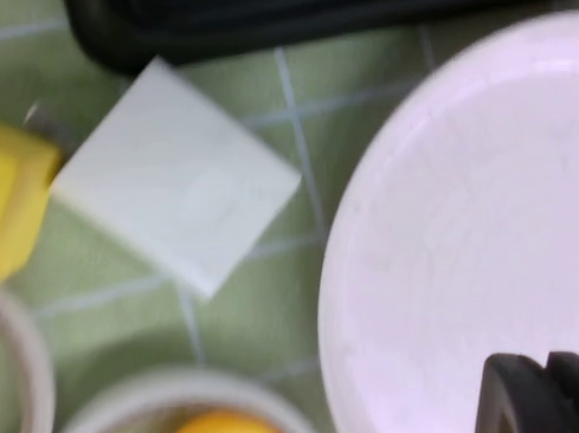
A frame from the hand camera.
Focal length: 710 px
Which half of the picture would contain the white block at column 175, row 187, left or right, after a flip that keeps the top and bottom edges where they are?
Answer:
Right
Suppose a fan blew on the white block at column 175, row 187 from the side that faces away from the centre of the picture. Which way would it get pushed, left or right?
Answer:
Right
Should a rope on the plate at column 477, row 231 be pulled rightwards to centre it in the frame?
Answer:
No
